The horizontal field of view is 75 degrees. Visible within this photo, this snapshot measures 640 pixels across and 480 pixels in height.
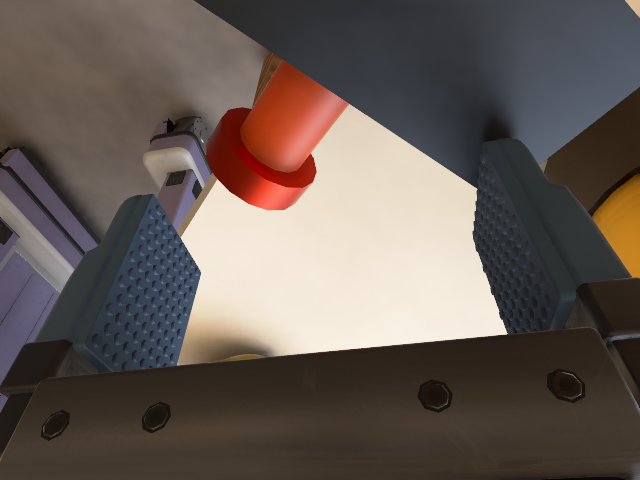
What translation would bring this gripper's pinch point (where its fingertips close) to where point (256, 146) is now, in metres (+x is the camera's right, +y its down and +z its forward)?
(-0.024, -0.027, 0.022)

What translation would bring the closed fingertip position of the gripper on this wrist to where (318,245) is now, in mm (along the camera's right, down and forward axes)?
(-1, 12, 171)

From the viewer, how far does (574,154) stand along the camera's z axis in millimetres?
225

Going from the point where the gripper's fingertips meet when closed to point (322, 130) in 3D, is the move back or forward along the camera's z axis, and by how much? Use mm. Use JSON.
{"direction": "forward", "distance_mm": 19}

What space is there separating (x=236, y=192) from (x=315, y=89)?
4.9cm

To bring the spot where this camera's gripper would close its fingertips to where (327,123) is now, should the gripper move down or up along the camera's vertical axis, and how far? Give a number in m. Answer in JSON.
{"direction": "up", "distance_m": 0.034}

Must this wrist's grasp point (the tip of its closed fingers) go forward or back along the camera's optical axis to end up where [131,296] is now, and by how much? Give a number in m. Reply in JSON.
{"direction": "back", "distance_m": 0.025}

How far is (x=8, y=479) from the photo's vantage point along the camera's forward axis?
63 millimetres

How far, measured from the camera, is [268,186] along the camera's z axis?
6.07 inches

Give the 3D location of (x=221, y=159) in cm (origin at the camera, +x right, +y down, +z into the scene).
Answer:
(-3.7, -3.0, 15.4)

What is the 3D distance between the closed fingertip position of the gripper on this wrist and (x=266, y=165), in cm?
3.9

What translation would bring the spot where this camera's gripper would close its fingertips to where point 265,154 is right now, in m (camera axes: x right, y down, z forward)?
(-0.021, -0.024, 0.023)

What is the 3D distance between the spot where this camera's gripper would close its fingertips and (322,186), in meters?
0.135

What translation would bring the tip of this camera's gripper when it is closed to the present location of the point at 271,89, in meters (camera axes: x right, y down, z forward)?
(-0.017, -0.045, 0.013)

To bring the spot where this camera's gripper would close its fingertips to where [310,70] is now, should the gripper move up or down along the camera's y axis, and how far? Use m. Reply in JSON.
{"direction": "up", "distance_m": 0.033}

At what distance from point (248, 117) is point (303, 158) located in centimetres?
2.6

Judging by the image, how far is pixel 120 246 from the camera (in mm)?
109

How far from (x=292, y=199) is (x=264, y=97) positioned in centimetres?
4.0

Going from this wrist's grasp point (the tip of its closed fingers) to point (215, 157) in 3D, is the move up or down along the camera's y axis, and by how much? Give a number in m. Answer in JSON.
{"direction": "up", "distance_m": 0.024}

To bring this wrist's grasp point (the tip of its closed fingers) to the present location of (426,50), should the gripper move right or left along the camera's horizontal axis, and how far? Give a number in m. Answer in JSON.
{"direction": "right", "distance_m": 0.024}
